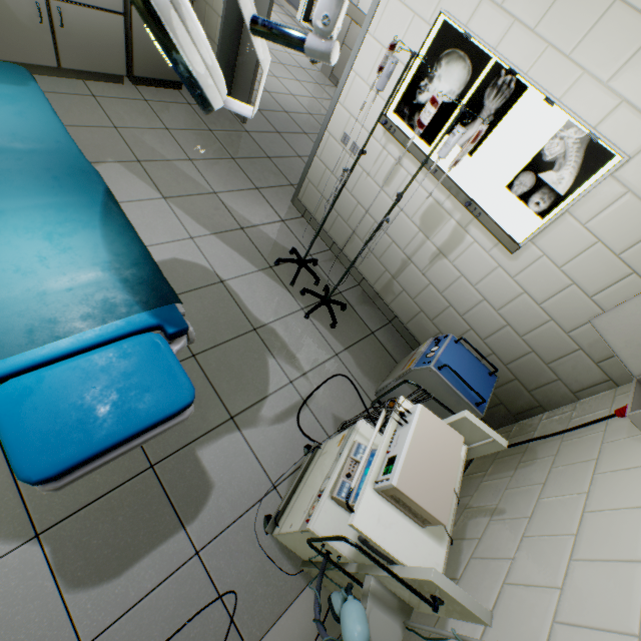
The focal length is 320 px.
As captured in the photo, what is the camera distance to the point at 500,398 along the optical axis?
265cm

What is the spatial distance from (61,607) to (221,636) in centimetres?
70

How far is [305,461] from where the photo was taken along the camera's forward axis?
1907 mm

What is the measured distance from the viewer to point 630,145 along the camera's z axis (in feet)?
5.46

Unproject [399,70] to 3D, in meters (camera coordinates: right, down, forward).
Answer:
(0.57, -1.82, 2.34)

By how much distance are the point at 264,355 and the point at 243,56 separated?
3556 millimetres

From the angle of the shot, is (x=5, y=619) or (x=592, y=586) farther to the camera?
(x=5, y=619)

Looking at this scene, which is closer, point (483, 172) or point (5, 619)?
point (5, 619)

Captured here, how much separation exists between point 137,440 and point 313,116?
17.8 feet

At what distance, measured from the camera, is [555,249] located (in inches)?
80.4

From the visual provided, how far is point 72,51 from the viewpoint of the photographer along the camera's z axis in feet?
9.96

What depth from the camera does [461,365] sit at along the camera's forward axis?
2184 millimetres

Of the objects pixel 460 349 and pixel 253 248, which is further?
pixel 253 248

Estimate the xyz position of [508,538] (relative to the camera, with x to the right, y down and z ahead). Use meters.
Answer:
(0.89, 1.03, 1.52)

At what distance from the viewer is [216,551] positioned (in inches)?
65.7

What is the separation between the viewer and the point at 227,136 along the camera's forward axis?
3.80 m

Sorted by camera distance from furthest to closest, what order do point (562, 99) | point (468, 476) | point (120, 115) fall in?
1. point (120, 115)
2. point (468, 476)
3. point (562, 99)

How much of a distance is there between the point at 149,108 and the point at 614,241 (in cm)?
432

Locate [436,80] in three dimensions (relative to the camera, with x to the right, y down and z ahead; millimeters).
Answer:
(759, -1573, 2102)

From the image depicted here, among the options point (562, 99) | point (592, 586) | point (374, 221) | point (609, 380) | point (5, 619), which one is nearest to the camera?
point (592, 586)

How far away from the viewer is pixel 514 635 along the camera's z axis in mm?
1091

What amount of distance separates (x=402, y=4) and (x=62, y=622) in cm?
387

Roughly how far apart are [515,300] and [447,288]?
0.51 meters
